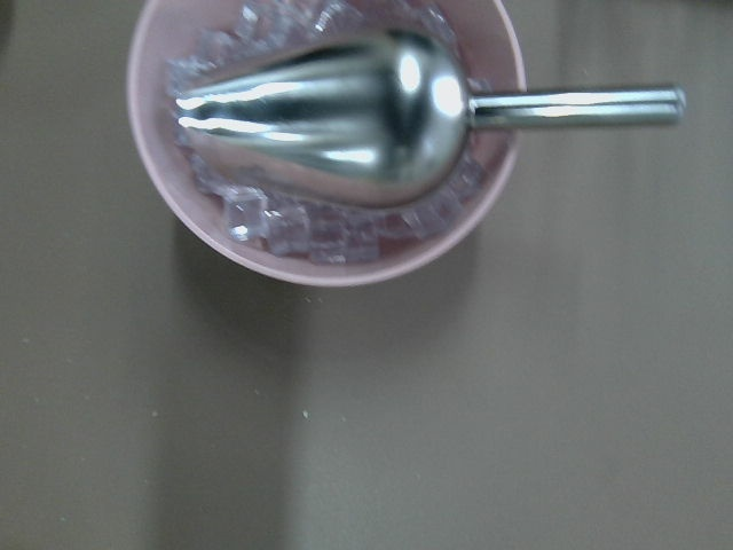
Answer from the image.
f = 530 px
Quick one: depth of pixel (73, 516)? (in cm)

34.0 cm

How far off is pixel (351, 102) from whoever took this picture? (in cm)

25.6 cm

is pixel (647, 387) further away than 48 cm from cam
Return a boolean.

False

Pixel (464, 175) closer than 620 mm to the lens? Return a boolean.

True

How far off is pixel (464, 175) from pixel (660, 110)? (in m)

0.098 m

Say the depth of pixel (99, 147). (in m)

0.358 m

